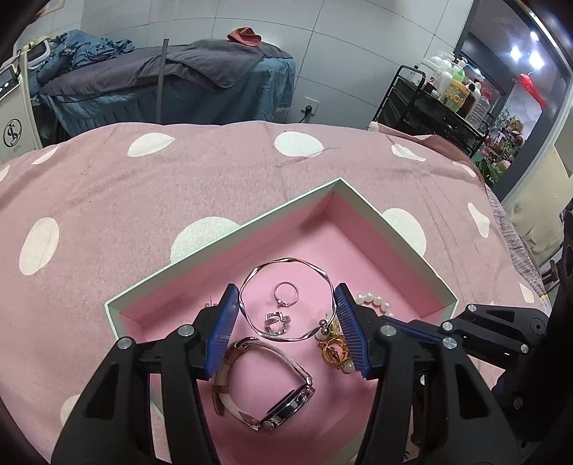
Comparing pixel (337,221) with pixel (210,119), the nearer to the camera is pixel (337,221).
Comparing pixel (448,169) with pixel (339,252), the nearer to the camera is pixel (339,252).
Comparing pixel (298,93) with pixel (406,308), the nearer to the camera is pixel (406,308).
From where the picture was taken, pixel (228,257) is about 14.9 centimetres away.
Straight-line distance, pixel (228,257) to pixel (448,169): 42.7 centimetres.
